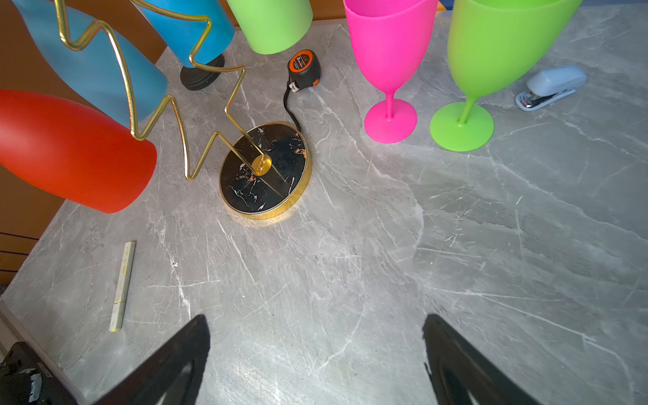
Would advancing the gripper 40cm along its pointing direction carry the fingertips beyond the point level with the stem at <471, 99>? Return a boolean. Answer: true
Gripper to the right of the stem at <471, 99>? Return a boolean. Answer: false
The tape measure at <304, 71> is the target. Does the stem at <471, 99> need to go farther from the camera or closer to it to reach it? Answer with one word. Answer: farther
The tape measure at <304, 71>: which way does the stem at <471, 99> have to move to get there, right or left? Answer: left
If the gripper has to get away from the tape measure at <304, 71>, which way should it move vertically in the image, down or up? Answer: down
